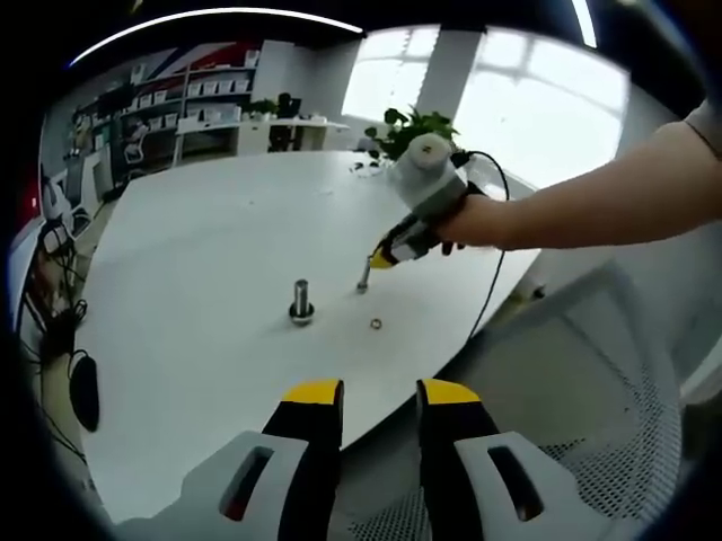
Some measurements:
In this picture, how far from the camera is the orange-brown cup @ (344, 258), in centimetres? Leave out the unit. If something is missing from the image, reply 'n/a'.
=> n/a
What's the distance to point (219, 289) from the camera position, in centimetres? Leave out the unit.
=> 32.9
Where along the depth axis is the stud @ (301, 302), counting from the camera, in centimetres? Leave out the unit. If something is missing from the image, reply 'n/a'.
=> 30.3
